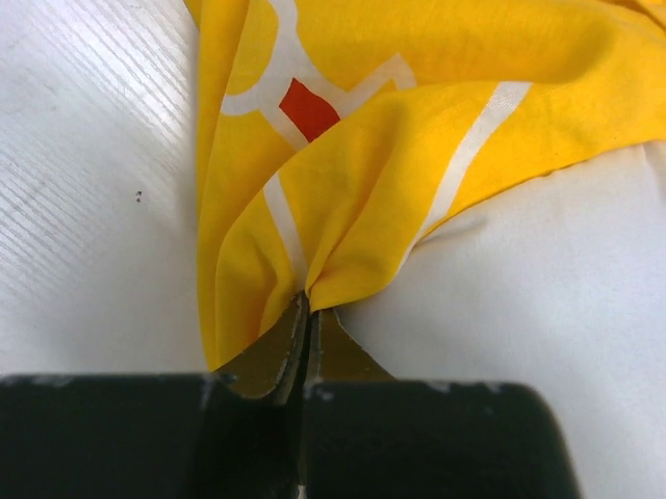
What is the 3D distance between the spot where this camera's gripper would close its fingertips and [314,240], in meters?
0.023

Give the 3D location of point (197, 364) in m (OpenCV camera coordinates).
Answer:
(-0.066, 0.054, 0.201)

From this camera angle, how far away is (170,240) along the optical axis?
0.180 m

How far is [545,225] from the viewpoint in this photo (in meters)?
0.165

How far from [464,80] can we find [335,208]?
7.5cm

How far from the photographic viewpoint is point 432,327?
0.165m

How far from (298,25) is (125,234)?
0.362ft

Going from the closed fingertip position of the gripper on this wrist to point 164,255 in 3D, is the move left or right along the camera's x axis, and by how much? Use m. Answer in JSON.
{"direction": "left", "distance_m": 0.069}

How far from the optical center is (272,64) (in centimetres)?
16.0

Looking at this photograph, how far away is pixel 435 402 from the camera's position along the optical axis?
32mm

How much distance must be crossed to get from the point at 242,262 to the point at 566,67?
5.79 inches

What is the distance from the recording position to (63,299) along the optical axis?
169mm

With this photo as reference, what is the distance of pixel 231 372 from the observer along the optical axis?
7.7 centimetres

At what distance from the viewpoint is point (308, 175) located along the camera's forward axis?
15.2cm

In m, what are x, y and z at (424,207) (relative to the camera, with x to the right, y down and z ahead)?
(0.034, -0.017, 0.149)

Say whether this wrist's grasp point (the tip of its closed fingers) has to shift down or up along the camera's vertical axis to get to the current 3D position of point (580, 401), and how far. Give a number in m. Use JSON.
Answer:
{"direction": "down", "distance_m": 0.042}

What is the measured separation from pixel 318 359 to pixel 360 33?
12.8 centimetres

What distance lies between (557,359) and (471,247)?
55mm

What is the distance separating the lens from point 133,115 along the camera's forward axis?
0.162 meters

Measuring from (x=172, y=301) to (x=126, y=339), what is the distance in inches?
1.02

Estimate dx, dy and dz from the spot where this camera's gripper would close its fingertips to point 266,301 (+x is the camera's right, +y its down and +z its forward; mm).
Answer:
(-21, 2, 16)

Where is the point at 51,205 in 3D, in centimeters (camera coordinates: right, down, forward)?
(-10.9, -1.9, 15.9)
